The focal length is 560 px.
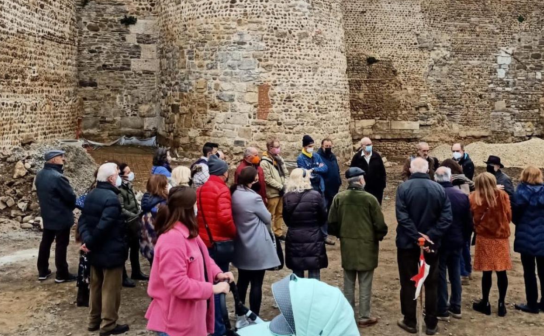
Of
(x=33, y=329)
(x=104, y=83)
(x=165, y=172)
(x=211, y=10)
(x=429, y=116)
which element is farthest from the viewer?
(x=429, y=116)

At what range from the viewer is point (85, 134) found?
1571 centimetres

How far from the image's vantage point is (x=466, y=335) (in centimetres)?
551

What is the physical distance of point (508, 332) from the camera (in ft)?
18.3

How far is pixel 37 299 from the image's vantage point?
6.25 meters

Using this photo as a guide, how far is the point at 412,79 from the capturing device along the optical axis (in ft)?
64.1

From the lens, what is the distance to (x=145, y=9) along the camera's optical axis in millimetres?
15781

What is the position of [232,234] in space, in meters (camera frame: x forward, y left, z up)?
(5.23, 0.36, -0.61)

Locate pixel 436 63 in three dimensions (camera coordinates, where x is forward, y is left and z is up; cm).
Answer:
(1971, -579, 367)

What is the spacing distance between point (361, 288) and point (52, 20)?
36.4ft

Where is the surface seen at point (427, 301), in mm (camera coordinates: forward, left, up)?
(5489, -1530, -1311)

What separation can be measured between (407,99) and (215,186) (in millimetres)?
15563

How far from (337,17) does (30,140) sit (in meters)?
7.91

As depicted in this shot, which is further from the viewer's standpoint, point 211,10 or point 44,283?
point 211,10

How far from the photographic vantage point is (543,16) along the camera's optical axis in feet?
67.4

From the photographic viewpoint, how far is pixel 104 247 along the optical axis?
16.9 ft

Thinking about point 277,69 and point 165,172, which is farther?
point 277,69

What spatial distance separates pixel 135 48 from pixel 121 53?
443 millimetres

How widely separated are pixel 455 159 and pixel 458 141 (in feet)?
38.9

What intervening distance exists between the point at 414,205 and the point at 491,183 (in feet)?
3.43

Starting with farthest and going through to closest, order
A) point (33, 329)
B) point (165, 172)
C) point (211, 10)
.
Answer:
point (211, 10)
point (165, 172)
point (33, 329)

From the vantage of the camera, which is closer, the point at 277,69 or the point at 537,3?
the point at 277,69

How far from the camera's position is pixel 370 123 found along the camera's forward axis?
19687 millimetres
